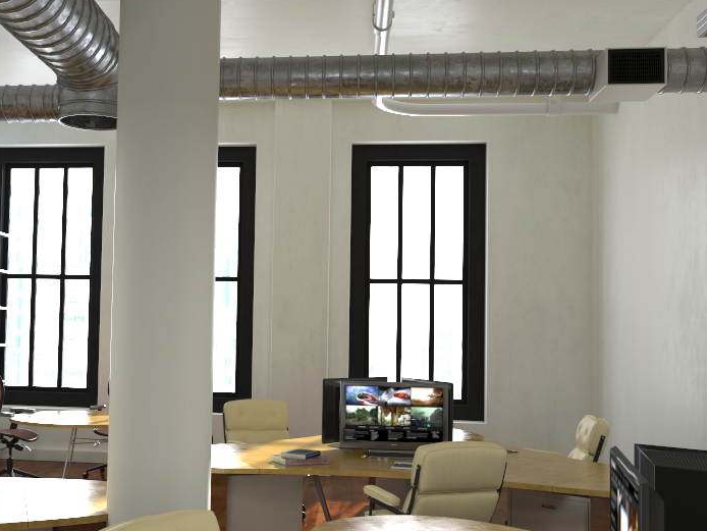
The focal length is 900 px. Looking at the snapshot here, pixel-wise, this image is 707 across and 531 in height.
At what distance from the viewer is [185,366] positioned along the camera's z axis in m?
4.27

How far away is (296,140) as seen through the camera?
10.8 metres

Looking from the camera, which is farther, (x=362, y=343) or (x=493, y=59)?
(x=362, y=343)

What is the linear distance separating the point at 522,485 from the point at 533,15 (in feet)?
14.1

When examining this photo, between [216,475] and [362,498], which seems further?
[362,498]

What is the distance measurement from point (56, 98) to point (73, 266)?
966cm

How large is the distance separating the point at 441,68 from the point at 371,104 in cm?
423

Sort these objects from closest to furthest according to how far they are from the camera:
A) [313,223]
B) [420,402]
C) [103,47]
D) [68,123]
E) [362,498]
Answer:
[103,47]
[68,123]
[420,402]
[362,498]
[313,223]

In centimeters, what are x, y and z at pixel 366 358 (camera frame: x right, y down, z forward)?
(14, 113, 1114)

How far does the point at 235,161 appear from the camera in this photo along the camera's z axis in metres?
11.3

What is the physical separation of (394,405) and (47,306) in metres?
11.3

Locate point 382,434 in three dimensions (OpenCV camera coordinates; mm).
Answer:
(208, 1267, 6837)

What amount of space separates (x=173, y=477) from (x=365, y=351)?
701 centimetres

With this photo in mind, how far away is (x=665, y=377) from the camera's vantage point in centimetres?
834

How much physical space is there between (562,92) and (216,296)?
37.8 feet

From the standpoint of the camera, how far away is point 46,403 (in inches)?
432

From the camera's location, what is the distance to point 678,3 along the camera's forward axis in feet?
26.3

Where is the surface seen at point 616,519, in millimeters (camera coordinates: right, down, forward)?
(811, 793, 2949)

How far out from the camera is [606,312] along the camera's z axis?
10241mm

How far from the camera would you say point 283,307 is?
10.6m

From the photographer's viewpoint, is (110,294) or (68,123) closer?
(68,123)

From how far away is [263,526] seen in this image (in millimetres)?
6270

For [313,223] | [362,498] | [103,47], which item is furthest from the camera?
[313,223]
